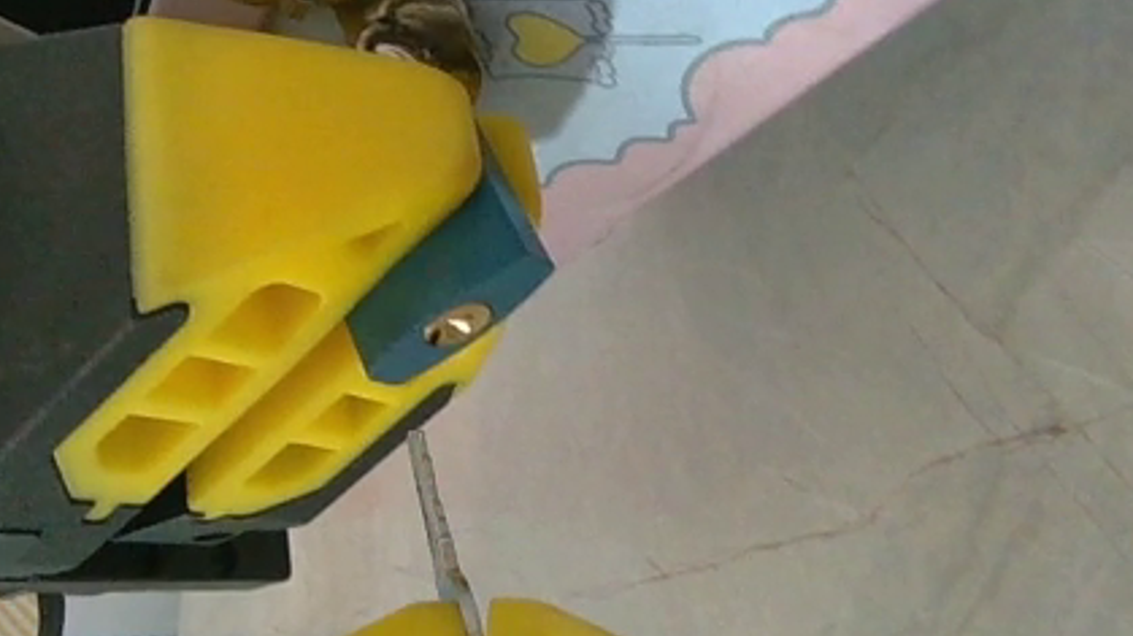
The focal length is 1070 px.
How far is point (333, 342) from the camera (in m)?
0.125
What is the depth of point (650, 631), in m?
0.223
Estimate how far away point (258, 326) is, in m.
0.117
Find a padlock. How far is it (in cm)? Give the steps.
Position in the image: (442, 271)
Endpoints: (378, 379), (521, 209)
Size in pixels = √((521 − 378)² + (379 − 209)²) = 222 px
Physical size ≈ 2.6 cm
Distance from the camera = focal length × physical size / size in pixels = 1070 × 2.6 / 222 = 12.5 cm
